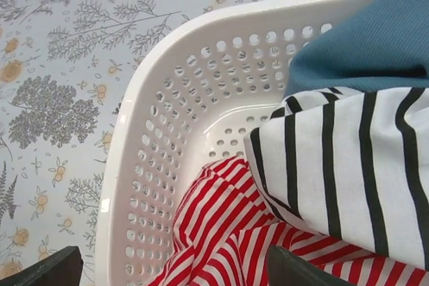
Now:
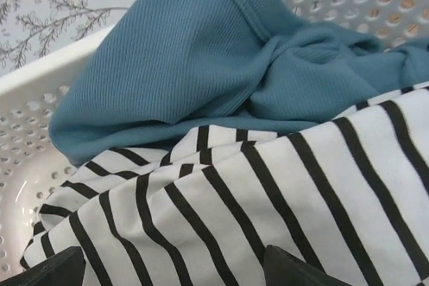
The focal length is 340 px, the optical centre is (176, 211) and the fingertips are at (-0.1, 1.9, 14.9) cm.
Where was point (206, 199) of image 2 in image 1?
out of view
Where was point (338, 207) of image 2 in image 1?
out of view
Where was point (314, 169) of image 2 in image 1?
out of view
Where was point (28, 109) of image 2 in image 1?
[266, 39]
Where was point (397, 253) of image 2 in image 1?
out of view
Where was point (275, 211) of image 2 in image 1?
out of view
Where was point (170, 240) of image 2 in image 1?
[420, 155]
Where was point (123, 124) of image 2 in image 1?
[362, 71]
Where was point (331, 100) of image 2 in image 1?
out of view
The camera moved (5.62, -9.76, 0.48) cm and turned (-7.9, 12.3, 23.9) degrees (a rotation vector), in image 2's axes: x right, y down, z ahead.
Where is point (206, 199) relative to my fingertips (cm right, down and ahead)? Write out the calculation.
Same point in image 1: out of view, so can't triangulate
Estimated depth ~ 14.4 cm
Right of the camera = (x - centre x) * depth / focal length = (206 - 176) * 14.4 / 340 = 1.3 cm
Down from the camera = (y - centre y) * depth / focal length = (199 - 211) * 14.4 / 340 = -0.5 cm
Offset = (right, down, depth) - fingertips = (1.3, -0.5, 14.4) - (-0.1, 1.9, 14.9) = (1.4, -2.4, -0.5) cm
Between the fingers? no
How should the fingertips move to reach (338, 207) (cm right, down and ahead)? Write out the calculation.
Same point in image 1: out of view, so can't triangulate
Estimated depth ~ 13.3 cm
Right of the camera = (x - centre x) * depth / focal length = (338 - 176) * 13.3 / 340 = 6.3 cm
Down from the camera = (y - centre y) * depth / focal length = (207 - 211) * 13.3 / 340 = -0.2 cm
Offset = (right, down, depth) - fingertips = (6.3, -0.2, 13.3) - (-0.1, 1.9, 14.9) = (6.4, -2.1, -1.6) cm
Between the fingers? no
